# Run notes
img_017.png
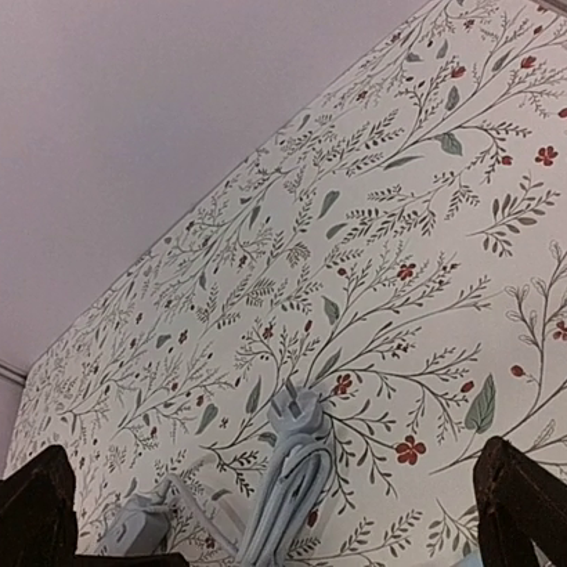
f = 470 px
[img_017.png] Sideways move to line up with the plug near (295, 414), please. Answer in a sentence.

Measured sideways from the fingers, the position of the plug near (295, 414) is 1.8 centimetres right.

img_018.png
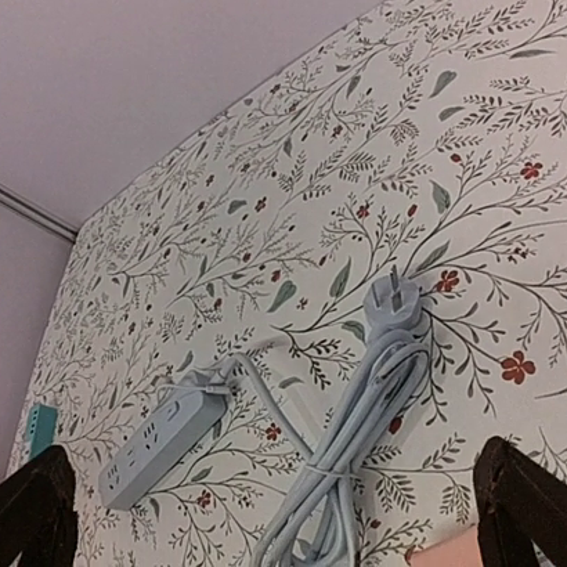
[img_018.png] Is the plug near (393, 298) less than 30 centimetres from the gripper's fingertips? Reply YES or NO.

YES

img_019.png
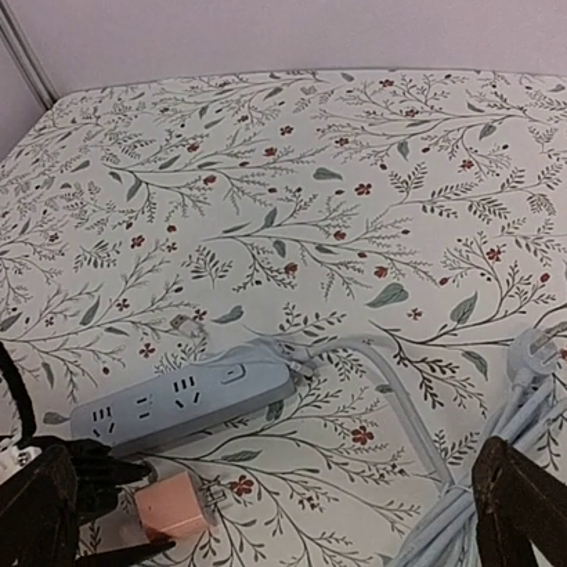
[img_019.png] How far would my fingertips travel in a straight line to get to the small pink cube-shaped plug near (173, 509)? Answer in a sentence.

The small pink cube-shaped plug near (173, 509) is located 21.9 centimetres from the end effector's fingertips.

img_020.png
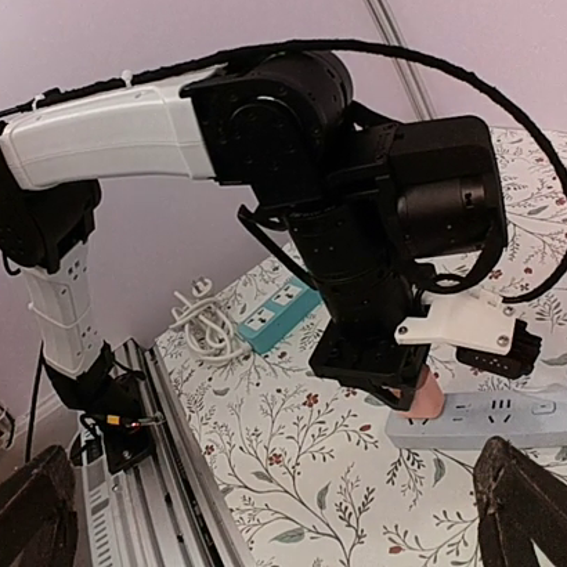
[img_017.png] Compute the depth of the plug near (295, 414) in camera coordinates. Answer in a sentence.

The distance from the camera to the plug near (295, 414) is 30.1 centimetres.

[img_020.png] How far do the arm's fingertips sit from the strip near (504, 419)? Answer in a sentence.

The distance separating the strip near (504, 419) from the fingertips is 30.0 centimetres.

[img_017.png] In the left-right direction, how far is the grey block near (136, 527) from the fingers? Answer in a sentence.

The left/right displacement of the grey block near (136, 527) relative to the tool tip is 11.3 centimetres left.

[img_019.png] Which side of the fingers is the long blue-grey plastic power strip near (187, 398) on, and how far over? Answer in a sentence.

The TCP must translate sideways to align with the long blue-grey plastic power strip near (187, 398), by 5.7 centimetres left.

